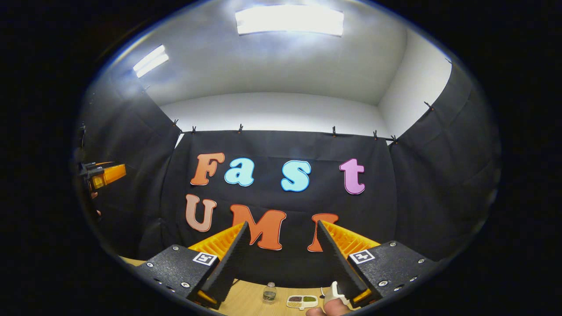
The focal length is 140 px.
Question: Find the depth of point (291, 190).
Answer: 77.0 centimeters from the camera.

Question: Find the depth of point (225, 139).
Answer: 98.9 centimeters from the camera.

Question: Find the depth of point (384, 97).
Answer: 171.9 centimeters from the camera.

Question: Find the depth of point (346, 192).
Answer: 73.7 centimeters from the camera.

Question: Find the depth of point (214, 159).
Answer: 90.4 centimeters from the camera.

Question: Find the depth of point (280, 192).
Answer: 76.7 centimeters from the camera.

